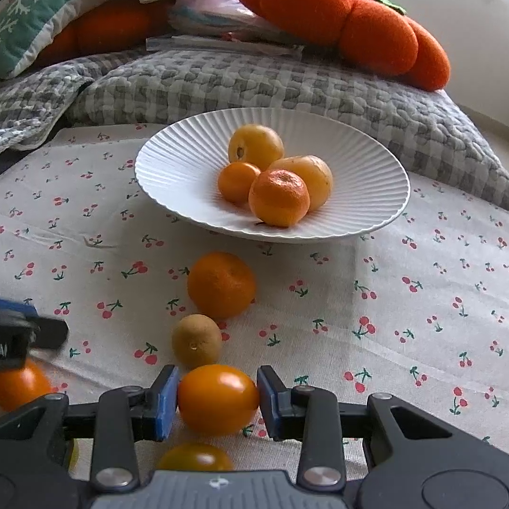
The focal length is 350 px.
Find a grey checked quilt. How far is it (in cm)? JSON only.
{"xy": [424, 127], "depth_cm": 30.6}
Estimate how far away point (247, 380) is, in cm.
13.4
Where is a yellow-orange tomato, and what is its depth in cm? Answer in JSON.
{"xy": [218, 399], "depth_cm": 12.6}
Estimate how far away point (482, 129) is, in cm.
155.2
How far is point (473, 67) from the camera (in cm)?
138.8
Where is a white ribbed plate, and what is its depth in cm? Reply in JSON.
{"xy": [179, 164], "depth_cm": 27.8}
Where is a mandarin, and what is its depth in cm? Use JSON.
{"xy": [221, 283], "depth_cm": 18.9}
